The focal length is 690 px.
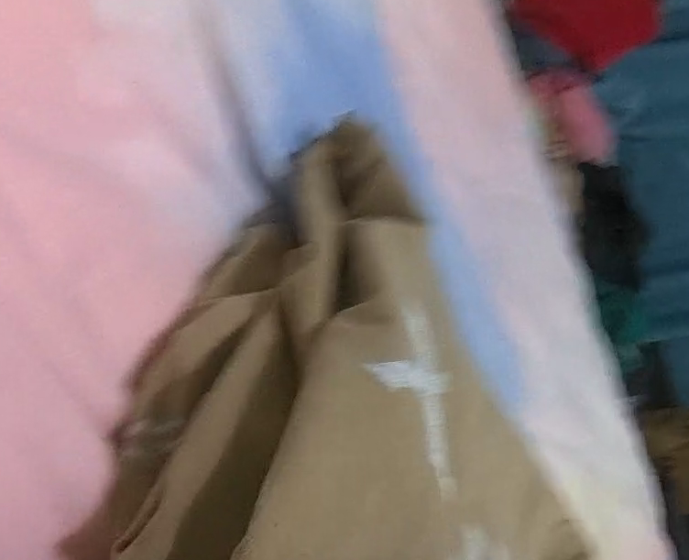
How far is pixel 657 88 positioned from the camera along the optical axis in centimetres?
151.9

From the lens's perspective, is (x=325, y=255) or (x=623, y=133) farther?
(x=623, y=133)

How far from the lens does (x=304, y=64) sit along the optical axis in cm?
27.8

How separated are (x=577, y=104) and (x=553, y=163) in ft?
0.599

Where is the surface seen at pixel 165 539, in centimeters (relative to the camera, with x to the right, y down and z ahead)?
(-3.6, 4.9, 12.3)

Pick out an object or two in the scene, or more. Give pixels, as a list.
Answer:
- shirt [337, 499]

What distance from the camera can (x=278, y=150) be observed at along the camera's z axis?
24.2cm

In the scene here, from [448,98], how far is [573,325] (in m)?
0.274

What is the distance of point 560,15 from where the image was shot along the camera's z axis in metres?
1.252

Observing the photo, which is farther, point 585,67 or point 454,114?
point 585,67

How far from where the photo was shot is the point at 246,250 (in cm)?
20.2

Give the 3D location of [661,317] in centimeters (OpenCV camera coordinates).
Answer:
(92.6, 8.1, 186.7)

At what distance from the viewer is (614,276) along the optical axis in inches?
56.45

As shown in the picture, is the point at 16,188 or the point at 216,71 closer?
the point at 16,188

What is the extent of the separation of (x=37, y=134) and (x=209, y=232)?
0.063 meters

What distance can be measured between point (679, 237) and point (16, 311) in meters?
1.897

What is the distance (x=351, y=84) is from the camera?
0.315 m

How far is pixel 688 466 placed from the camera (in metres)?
1.751
